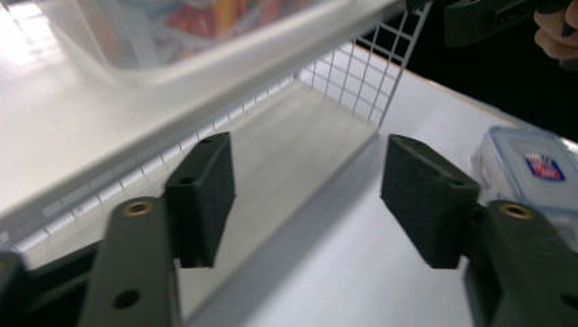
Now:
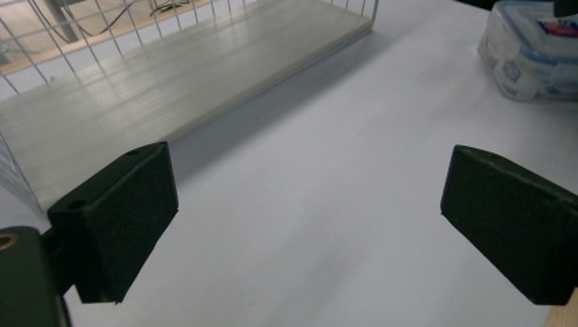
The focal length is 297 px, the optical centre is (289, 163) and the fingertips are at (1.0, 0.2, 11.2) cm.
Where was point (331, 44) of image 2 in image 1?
[346, 161]
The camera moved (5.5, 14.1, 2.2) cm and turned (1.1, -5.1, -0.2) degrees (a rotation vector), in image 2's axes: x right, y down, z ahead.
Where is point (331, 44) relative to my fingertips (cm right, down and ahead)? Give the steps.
Same point in image 1: (346, 161)
Lens distortion: small
Without the rotation = (346, 161) rotated by (-1.1, 5.1, 0.2) degrees = (374, 167)
Shift in y = 167 - 44 = 123 px
Pixels from centre = 167 - 163 = 4 px
Depth = (focal length * move down - pixels from centre * move ahead) / shift = (297 * 14.1 - 4 * 2.2) / 123 = (4187.7 - 8.8) / 123 = 4178.9 / 123 = 34.0 cm
Right of the camera ~ 4.9 cm
Down from the camera ~ -13.8 cm
Offset = (right, down, depth) - fingertips = (4.9, -13.8, 34.0) - (1.0, 0.2, 11.2) = (3.9, -14.0, 22.8) cm
If I closed now, would that point be between the fingertips? no
